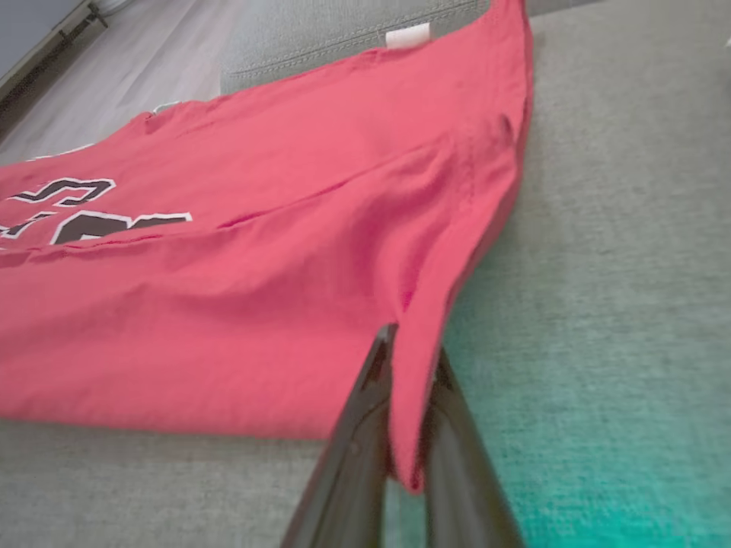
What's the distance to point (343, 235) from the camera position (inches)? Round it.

5 inches

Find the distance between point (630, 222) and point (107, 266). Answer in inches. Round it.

7 inches

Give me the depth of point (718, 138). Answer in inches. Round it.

4 inches

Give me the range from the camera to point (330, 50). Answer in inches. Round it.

15 inches

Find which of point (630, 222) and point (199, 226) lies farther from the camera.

point (199, 226)

